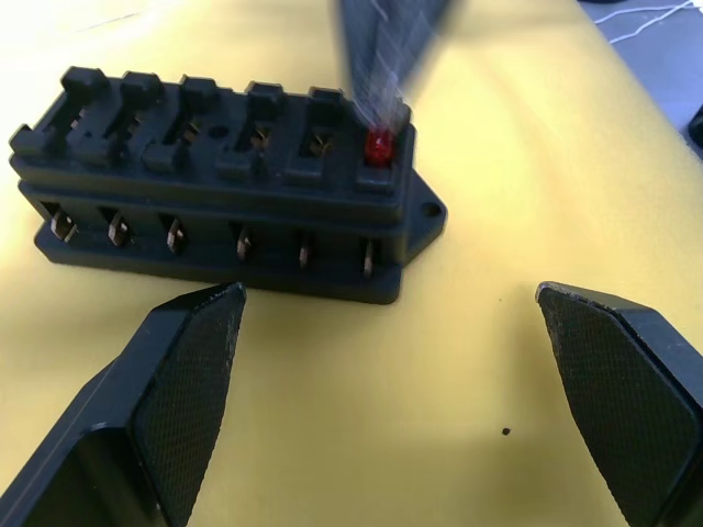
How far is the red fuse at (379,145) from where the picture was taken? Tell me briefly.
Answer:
Maybe 9.4 centimeters.
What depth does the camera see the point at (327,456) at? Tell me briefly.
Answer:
Estimated at 8.9 centimeters.
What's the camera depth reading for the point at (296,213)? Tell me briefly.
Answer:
Looks like 9.7 centimeters.
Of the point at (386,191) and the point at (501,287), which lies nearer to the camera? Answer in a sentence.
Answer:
The point at (386,191) is the nearer one.
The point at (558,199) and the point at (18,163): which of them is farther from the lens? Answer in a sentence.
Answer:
The point at (558,199) is deeper.
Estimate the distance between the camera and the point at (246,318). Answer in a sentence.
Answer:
I'd say 10.8 centimeters.
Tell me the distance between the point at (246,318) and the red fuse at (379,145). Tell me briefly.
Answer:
Best guess: 5.3 centimeters.
